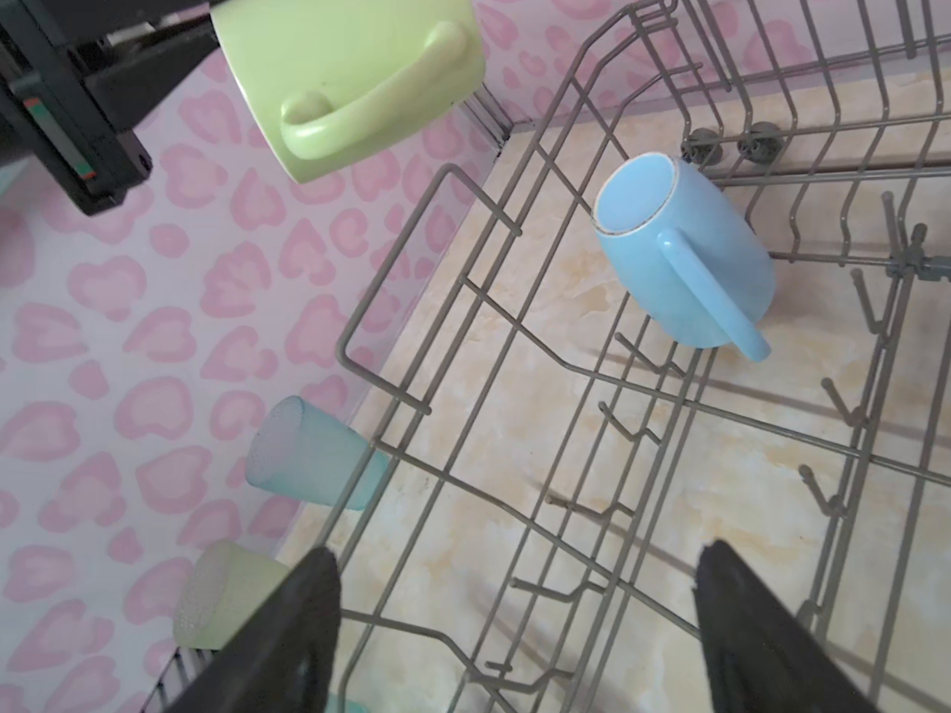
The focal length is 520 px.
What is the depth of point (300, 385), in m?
0.659
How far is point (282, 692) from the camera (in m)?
0.076
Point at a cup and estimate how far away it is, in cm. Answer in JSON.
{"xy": [236, 577], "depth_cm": 43.8}
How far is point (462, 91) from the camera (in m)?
0.236
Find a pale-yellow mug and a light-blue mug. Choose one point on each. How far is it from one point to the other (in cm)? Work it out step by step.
Pale-yellow mug: at (354, 51), depth ≈ 21.1 cm
Light-blue mug: at (688, 256), depth ≈ 27.1 cm
Offset in the image plane ≈ 17.4 cm
Depth offset = 27.1 − 21.1 = 6.0 cm
Total distance = √(offset in the image plane² + depth offset²) = √(17.4² + 6.0²) = 18.4 cm
